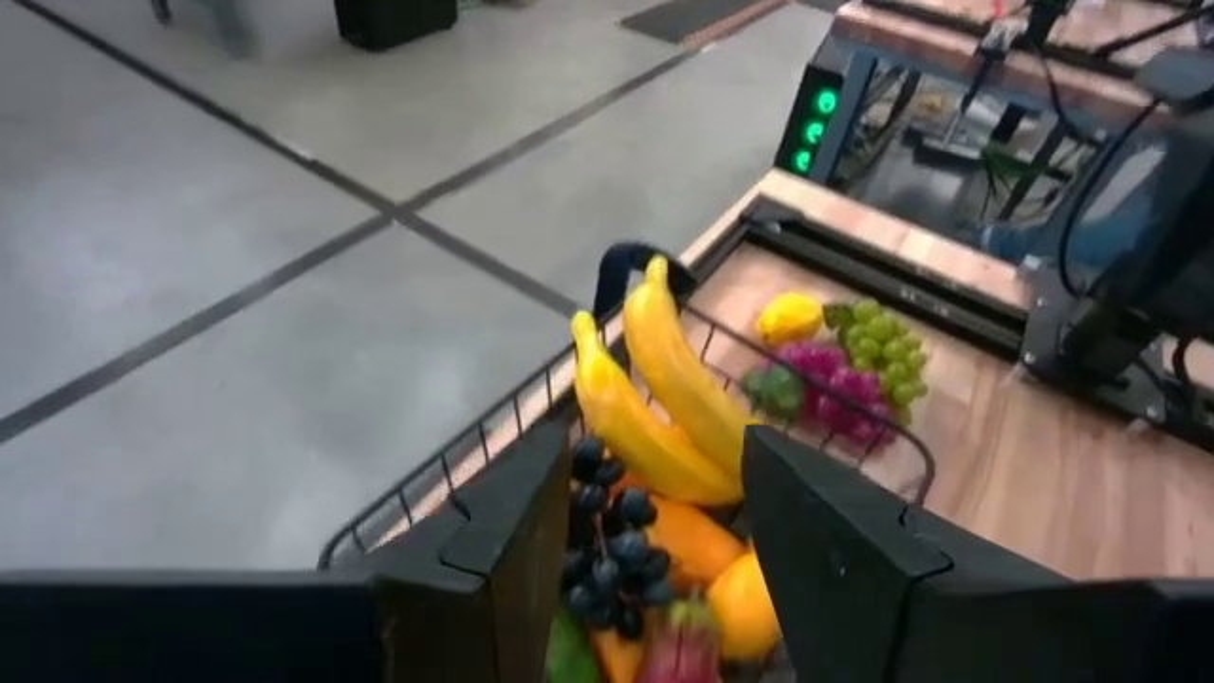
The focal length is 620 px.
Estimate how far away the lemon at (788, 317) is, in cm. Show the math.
Actual size: about 6.3 cm
Edge pixels: (755, 325), (822, 310)
Size in pixels = sqrt((822 - 755)^2 + (325 - 310)^2) = 69 px
Depth = focal length * actual size / size in pixels = 620 * 6.3 / 69 = 56.6 cm
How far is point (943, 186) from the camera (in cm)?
240.9
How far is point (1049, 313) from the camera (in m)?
0.624
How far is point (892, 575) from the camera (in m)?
0.061
